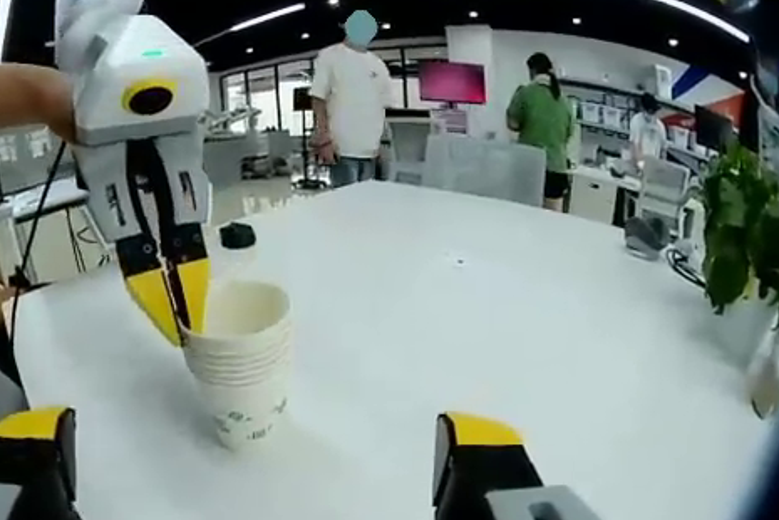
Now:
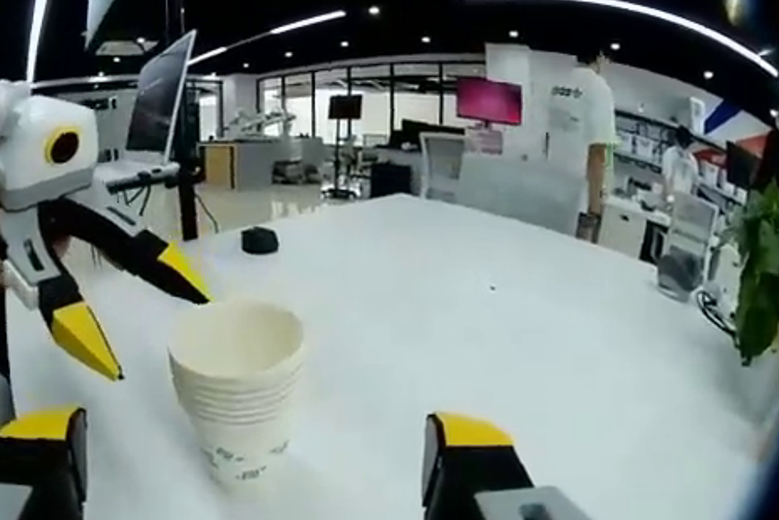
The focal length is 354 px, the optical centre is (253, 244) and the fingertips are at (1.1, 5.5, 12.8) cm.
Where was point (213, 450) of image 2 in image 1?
[225, 415]
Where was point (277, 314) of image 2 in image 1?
[266, 292]
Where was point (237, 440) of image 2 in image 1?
[243, 401]
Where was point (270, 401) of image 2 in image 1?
[267, 362]
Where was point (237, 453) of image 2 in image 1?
[246, 414]
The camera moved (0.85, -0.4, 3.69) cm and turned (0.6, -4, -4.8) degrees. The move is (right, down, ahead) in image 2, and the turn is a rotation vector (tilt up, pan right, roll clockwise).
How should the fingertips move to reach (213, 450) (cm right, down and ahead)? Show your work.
In image 1: (225, 415)
Lens distortion: too large to triangulate
Estimated depth ≈ 17.5 cm
Right of the camera ≈ -2.2 cm
Down from the camera ≈ 11.7 cm
Offset = (right, down, depth) − fingertips = (-2.2, 11.7, 17.5) − (1.1, 5.5, 12.8) = (-3.3, 6.2, 4.7) cm
Between the fingers? no
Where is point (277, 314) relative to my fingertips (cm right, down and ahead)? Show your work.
In image 1: (266, 292)
Lens distortion: small
With the camera's turn undone = (266, 292) rotated by (-0.6, 4, 4.8) degrees = (287, 298)
Disparity in y = 298 − 314 = -16 px
Pixels from centre = 298 − 244 = 54 px
Depth = (focal length × move down − pixels from centre × move ahead) / disparity = (354 × (-0.4) − 54 × 3.69) / (-16) = (-141.6 − 199.26) / (-16) = -340.86 / (-16) = 21.3 cm
Right of the camera = (x − centre x) × depth / focal length = (277 − 253) × 21.3 / 354 = 1.4 cm
Down from the camera = (y − centre y) × depth / focal length = (314 − 244) × 21.3 / 354 = 4.2 cm
Offset = (right, down, depth) − fingertips = (1.4, 4.2, 21.3) − (1.1, 5.5, 12.8) = (0.3, -1.3, 8.5) cm
Between the fingers? no
